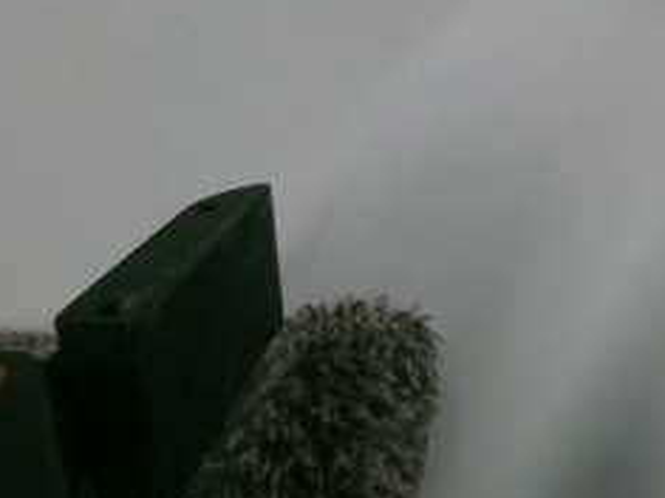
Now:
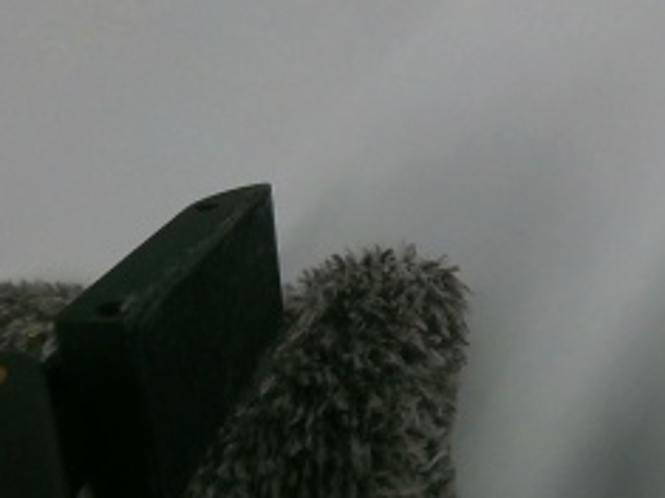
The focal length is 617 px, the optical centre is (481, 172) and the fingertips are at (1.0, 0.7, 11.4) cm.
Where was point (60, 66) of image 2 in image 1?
[39, 106]
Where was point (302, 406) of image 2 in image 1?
[269, 461]
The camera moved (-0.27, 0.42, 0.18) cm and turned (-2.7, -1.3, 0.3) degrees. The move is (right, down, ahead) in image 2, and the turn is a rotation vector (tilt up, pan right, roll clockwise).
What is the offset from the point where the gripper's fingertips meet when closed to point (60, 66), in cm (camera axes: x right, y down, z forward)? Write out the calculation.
In image 1: (39, 106)
Lens distortion: small, but there's too little parallax to triangulate reliably
Estimated depth ≈ 16.9 cm
Right of the camera ≈ -11.7 cm
Down from the camera ≈ -3.0 cm
From the fingertips = (right, down, depth) − fingertips = (-11.7, -3.0, 16.9) − (1.0, 0.7, 11.4) = (-12.7, -3.7, 5.5) cm
Between the fingers? no
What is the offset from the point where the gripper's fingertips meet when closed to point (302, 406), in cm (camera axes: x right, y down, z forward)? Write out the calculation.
In image 1: (269, 461)
Lens distortion: small, but there's too little parallax to triangulate reliably
Estimated depth ≈ 8.9 cm
Right of the camera = (x − centre x) × depth / focal length = (302 − 481) × 8.9 / 617 = -2.6 cm
Down from the camera = (y − centre y) × depth / focal length = (406 − 172) × 8.9 / 617 = 3.4 cm
From the fingertips = (right, down, depth) − fingertips = (-2.6, 3.4, 8.9) − (1.0, 0.7, 11.4) = (-3.6, 2.7, -2.5) cm
Between the fingers? no
